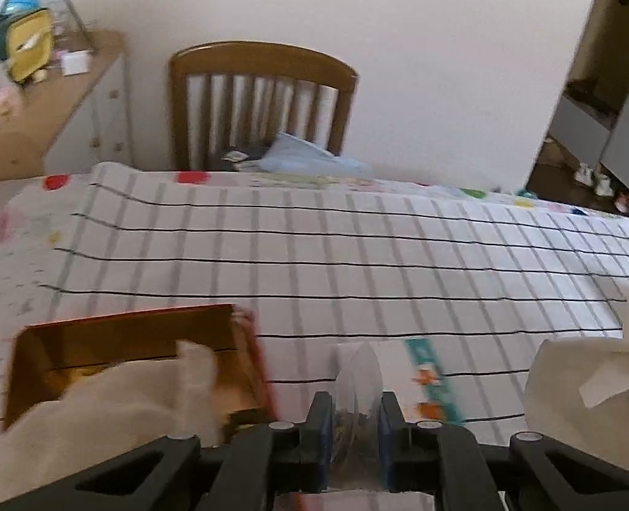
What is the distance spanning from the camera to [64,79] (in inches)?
30.22

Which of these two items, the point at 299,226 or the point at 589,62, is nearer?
the point at 299,226

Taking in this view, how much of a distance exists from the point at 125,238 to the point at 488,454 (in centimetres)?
45.1

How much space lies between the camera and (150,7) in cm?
96.3

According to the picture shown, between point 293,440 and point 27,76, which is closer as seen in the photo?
point 293,440

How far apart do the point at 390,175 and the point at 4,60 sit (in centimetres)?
110.8

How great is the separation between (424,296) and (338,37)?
891mm

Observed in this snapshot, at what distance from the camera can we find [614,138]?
2300mm

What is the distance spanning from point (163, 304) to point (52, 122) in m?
0.443

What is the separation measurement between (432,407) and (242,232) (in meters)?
0.274

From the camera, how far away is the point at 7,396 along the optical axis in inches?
9.57

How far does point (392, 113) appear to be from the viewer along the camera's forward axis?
4.152 ft

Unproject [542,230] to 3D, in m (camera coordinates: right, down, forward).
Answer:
(0.318, -0.040, 0.587)

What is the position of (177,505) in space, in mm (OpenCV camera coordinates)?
(-26, 44, 71)

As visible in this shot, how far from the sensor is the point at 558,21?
110.6 centimetres

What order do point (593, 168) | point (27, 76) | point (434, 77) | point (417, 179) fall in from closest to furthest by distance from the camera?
point (27, 76) < point (434, 77) < point (417, 179) < point (593, 168)

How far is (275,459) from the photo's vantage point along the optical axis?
0.088 meters

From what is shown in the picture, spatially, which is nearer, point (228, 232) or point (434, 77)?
point (228, 232)

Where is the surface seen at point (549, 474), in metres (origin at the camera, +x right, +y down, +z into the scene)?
(0.042, 0.039, 0.069)

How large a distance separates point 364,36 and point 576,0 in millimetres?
673

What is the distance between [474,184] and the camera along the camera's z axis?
1463 mm

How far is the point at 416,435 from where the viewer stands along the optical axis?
0.097m

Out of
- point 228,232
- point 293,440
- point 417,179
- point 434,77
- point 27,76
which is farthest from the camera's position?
point 417,179
